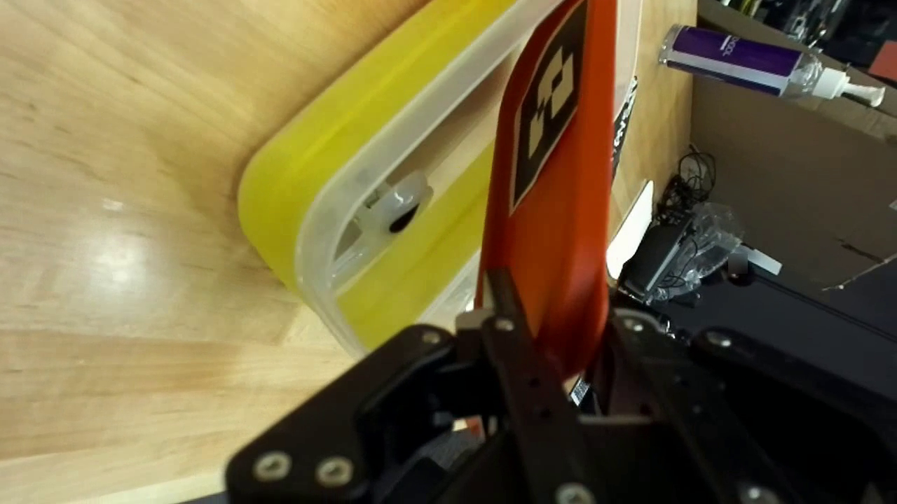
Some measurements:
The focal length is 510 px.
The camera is 18 cm above the tabletop.
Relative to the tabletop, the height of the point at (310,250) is 5 cm.
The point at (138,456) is 0 cm above the tabletop.
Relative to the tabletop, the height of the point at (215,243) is 0 cm.
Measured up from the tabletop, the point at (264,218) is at 3 cm.
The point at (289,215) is 4 cm above the tabletop.
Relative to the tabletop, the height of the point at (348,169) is 6 cm.
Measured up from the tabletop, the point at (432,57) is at 5 cm.
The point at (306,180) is 4 cm above the tabletop.
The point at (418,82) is 5 cm above the tabletop.
